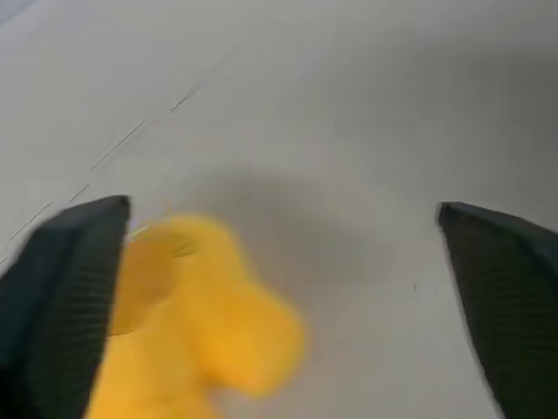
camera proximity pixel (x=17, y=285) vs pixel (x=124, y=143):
Pixel (x=17, y=285).
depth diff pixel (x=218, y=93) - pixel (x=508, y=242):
8 inches.
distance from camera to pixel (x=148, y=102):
12 inches.
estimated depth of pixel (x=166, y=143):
11 inches.
